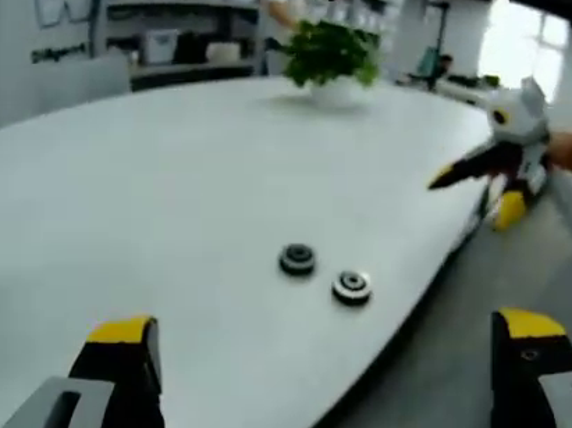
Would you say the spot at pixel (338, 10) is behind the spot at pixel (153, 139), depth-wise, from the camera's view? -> Yes
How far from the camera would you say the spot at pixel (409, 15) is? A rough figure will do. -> 395 cm
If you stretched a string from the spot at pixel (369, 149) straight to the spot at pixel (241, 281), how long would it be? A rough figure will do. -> 50 cm
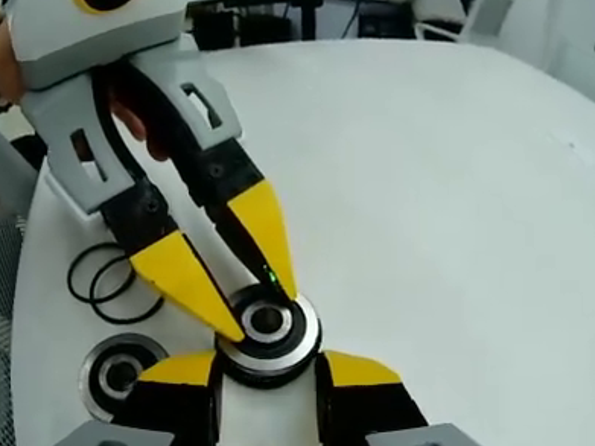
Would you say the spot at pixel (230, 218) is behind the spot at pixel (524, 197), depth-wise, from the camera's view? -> No
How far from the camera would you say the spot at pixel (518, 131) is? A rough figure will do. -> 32 cm
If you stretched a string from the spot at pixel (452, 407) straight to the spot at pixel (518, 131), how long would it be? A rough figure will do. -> 35 cm
